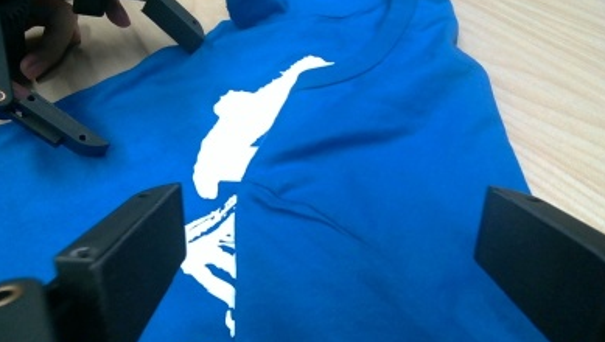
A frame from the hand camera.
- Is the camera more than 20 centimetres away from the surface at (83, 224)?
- No
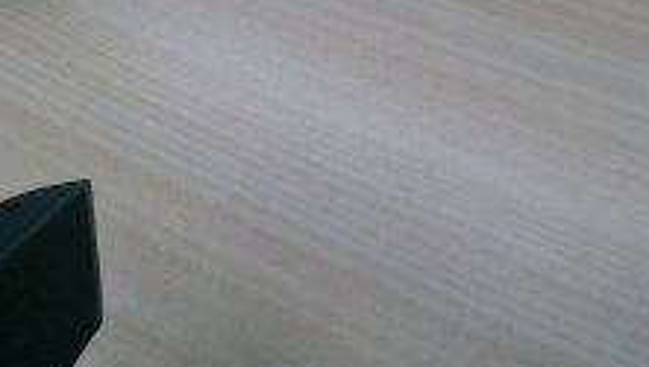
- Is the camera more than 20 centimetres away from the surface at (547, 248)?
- No
